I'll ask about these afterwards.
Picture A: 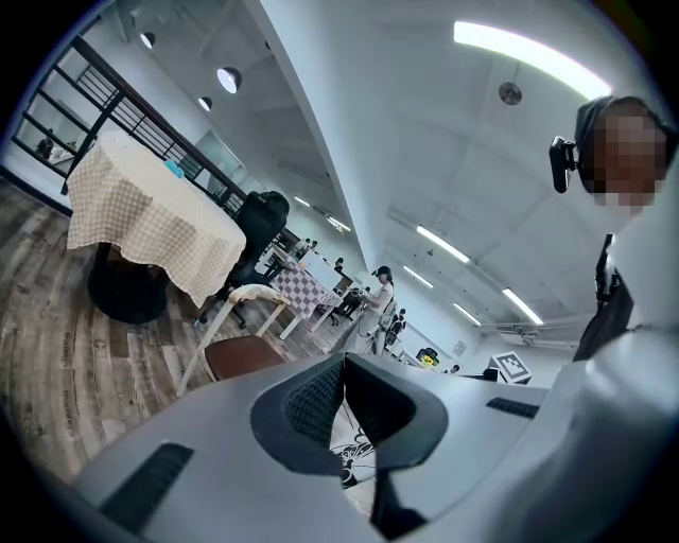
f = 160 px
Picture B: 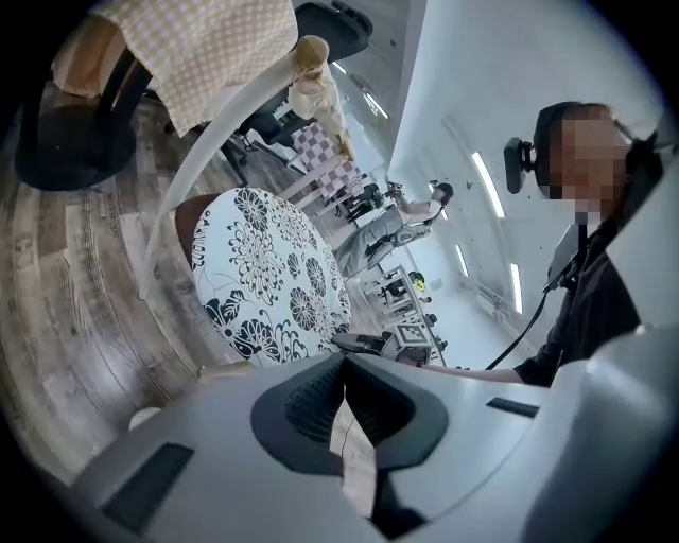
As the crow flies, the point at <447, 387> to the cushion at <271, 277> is 25 cm.
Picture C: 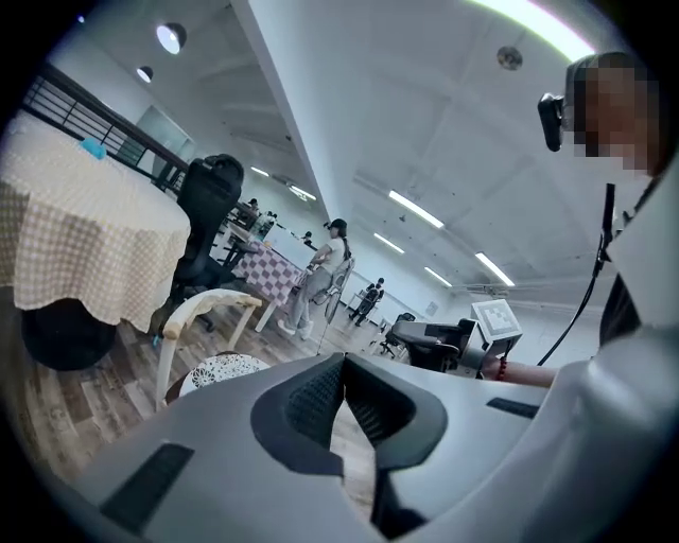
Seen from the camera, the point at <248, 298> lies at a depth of 52 cm.
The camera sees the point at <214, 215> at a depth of 67 cm.
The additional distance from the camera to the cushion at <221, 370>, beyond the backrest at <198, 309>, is 9 cm.
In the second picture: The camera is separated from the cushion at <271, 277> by 25 cm.
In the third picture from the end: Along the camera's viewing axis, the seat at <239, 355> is 57 cm out.
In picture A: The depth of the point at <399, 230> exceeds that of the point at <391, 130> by 240 cm.
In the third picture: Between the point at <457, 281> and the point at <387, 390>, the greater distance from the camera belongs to the point at <457, 281>.
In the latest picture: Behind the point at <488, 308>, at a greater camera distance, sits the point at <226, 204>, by 48 cm.
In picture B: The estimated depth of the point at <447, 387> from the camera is 6 cm.
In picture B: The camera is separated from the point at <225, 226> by 19 cm.
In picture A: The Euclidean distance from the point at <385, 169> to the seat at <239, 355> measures 370 cm.
